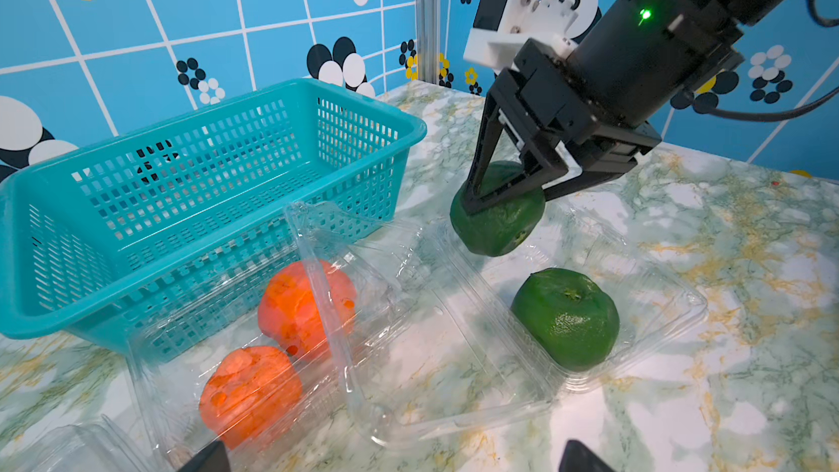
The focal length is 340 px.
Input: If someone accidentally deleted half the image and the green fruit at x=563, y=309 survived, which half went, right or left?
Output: left
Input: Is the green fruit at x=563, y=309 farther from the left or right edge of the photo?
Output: left
